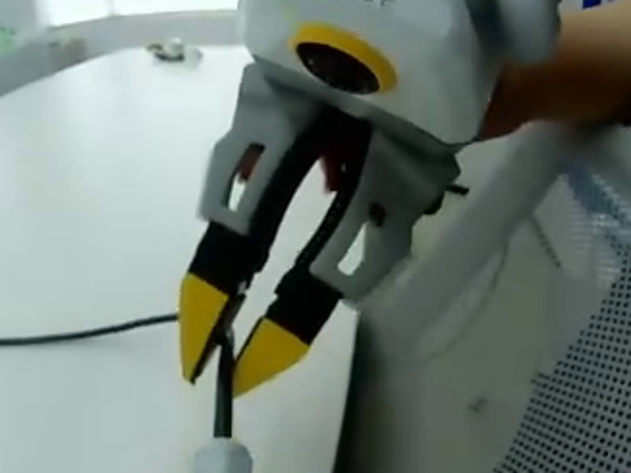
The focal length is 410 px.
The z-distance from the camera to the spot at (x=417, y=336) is 0.307 meters.
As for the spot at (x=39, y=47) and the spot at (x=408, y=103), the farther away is the spot at (x=39, y=47).
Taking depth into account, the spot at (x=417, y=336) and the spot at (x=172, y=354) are 0.189 meters apart.
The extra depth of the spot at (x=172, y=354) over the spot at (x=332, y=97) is 0.142 meters.
